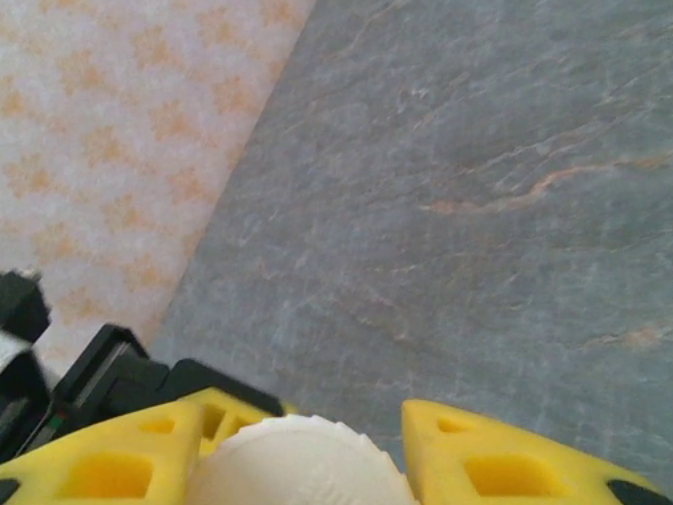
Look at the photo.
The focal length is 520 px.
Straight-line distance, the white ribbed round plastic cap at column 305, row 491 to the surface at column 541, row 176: 31 centimeters.
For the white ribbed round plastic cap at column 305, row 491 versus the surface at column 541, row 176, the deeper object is the surface at column 541, row 176.
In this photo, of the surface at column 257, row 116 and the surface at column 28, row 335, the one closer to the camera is the surface at column 28, row 335.
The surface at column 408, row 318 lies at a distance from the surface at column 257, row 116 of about 47 centimeters.
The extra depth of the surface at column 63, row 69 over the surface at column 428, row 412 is 52 centimeters.
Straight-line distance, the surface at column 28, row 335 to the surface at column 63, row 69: 58 centimeters.
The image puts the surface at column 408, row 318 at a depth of 39 centimeters.
